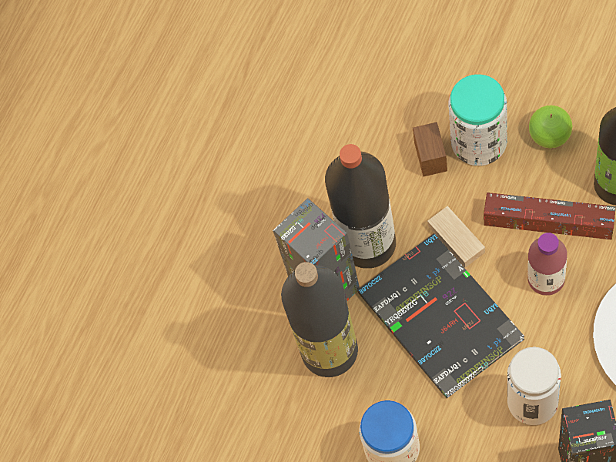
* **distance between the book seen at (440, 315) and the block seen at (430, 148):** 0.3 m
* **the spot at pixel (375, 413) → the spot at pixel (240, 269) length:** 0.4 m
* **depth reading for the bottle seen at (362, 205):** 2.3 m
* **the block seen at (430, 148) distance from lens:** 2.5 m
